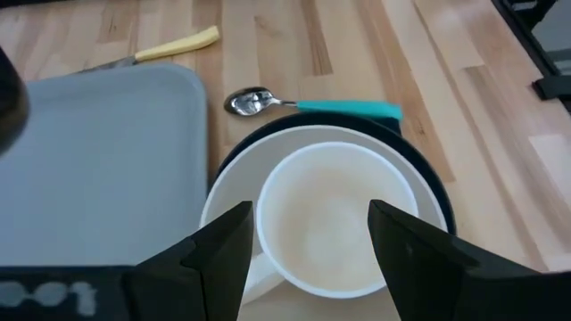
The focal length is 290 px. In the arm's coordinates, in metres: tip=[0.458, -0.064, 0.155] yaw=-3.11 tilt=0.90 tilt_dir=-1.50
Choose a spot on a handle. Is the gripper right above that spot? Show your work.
Handle: pixel (199, 40)
Where the gripper would land: (310, 283)
Error right in the image ≈ -0.130 m
Error up in the image ≈ 0.284 m
Image right, in the arm's axes = (cos(yaw), sin(yaw)) = (cos(-3.11), sin(-3.11)) = (-1.000, -0.032)
Image up, in the arm's axes = (-sin(yaw), cos(yaw)) = (0.032, -1.000)
Move = error right × image right + error up × image up = -0.130 × (-1.000, -0.032) + 0.284 × (0.032, -1.000) = (0.139, -0.280) m
Goal = tip + move = (0.458, -0.064) + (0.139, -0.280) = (0.597, -0.344) m
Distance to move = √(0.139² + (-0.280)²) = 0.313 m
Lined up (within 0.02 m)? 0.313 ≥ 0.02, so no
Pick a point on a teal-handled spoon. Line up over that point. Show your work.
Teal-handled spoon: pixel (251, 99)
Where the gripper would land: (310, 283)
Error right in the image ≈ -0.058 m
Error up in the image ≈ 0.189 m
Image right, in the arm's axes = (cos(yaw), sin(yaw)) = (cos(-3.11), sin(-3.11)) = (-1.000, -0.032)
Image up, in the arm's axes = (-sin(yaw), cos(yaw)) = (0.032, -1.000)
Move = error right × image right + error up × image up = -0.058 × (-1.000, -0.032) + 0.189 × (0.032, -1.000) = (0.064, -0.187) m
Goal = tip + move = (0.458, -0.064) + (0.064, -0.187) = (0.522, -0.251) m
Distance to move = √(0.064² + (-0.187)²) = 0.198 m
Already lined up (within 0.02 m)? 0.198 ≥ 0.02, so no
